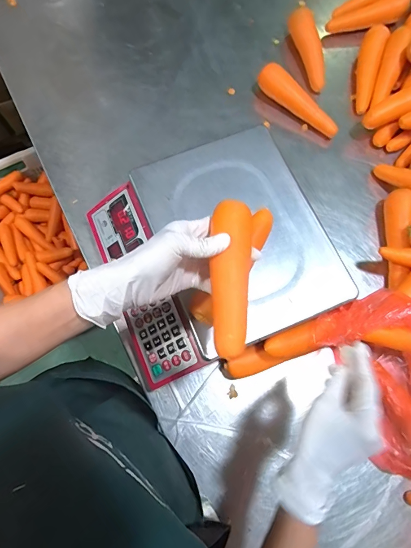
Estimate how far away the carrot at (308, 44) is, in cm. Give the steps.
Opposite edges: (296, 9), (321, 91)
Real size: about 17.1 cm
Apparent size = sqrt((321 - 296)^2 + (91 - 9)^2) = 86 px
Focal length: about 350 px
Distance from the camera = focal length * real size / apparent size = 350 * 17.1 / 86 = 69.6 cm
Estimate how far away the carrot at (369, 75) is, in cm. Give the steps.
Opposite edges: (382, 24), (356, 114)
Real size: about 18.1 cm
Apparent size = sqrt((382 - 356)^2 + (114 - 24)^2) = 94 px
Distance from the camera = focal length * real size / apparent size = 350 * 18.1 / 94 = 67.4 cm
